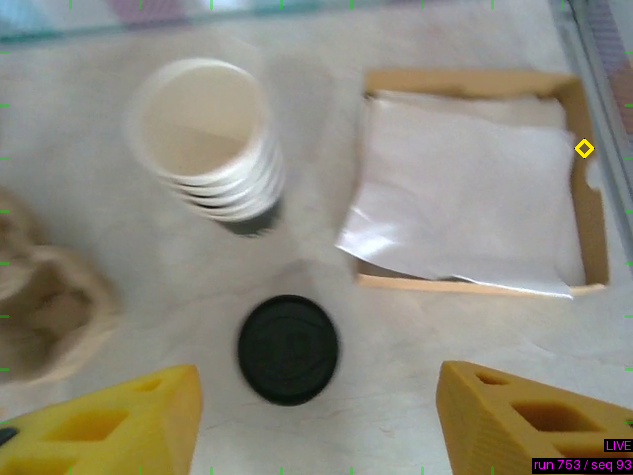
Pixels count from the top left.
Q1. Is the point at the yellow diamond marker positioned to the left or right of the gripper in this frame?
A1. right

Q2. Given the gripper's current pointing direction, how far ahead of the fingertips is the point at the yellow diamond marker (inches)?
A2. 12.0

